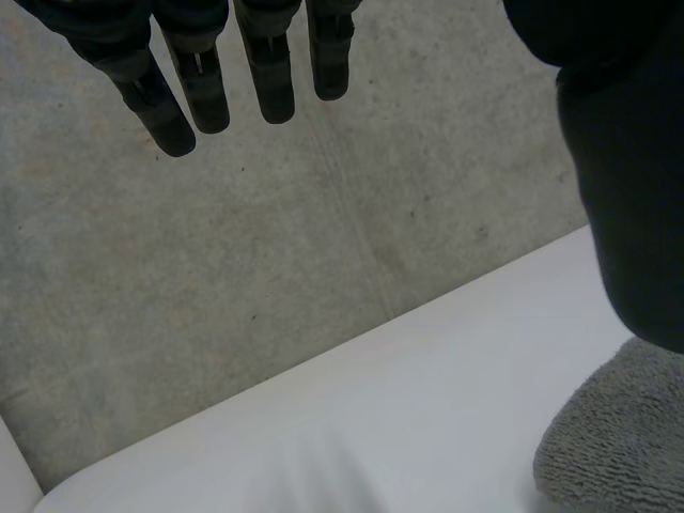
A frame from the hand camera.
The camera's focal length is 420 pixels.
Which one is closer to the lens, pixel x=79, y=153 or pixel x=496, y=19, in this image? pixel x=79, y=153
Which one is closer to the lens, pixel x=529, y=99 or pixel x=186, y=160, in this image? pixel x=186, y=160
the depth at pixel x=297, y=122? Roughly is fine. 26 in
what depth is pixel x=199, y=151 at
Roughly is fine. 25 in
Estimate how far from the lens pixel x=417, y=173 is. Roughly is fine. 28 in
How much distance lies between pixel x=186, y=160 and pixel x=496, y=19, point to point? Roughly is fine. 23 in
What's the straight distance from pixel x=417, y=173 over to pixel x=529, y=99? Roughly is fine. 10 in
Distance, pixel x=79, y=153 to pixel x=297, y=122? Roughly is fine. 12 in
